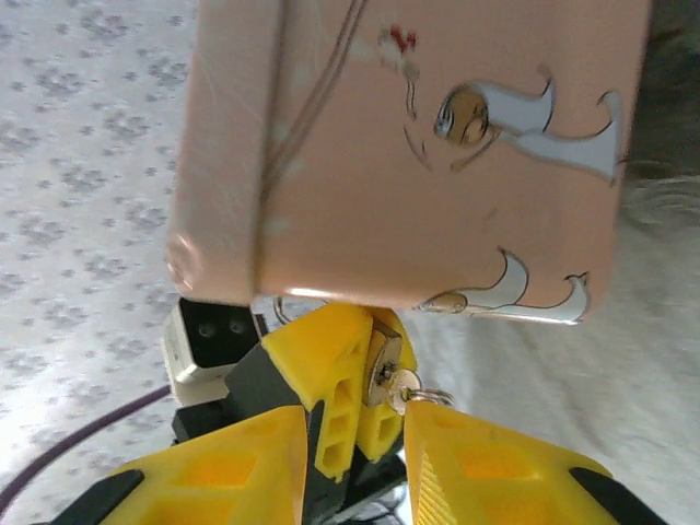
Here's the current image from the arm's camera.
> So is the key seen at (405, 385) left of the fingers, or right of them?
right
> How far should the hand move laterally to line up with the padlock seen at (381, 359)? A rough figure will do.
right: 1 cm
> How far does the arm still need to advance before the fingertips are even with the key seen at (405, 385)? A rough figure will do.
7 cm
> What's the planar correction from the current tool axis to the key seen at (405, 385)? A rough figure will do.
right: 2 cm; down: 5 cm
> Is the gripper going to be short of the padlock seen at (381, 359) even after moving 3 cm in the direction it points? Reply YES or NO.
YES
